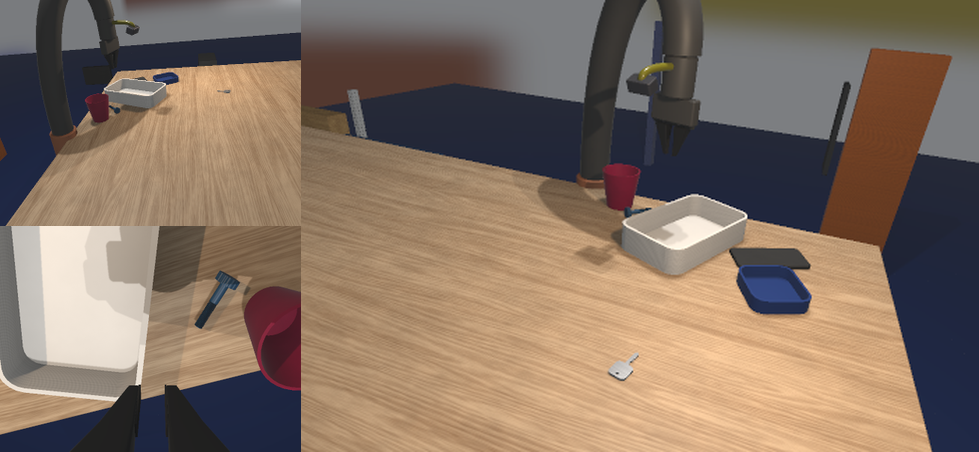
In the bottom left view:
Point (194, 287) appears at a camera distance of 11.4 in.
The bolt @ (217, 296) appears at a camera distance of 10.9 in.
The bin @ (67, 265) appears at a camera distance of 11.1 in.
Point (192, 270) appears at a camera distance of 11.1 in.
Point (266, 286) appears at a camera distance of 11.3 in.
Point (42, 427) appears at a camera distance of 56.1 in.
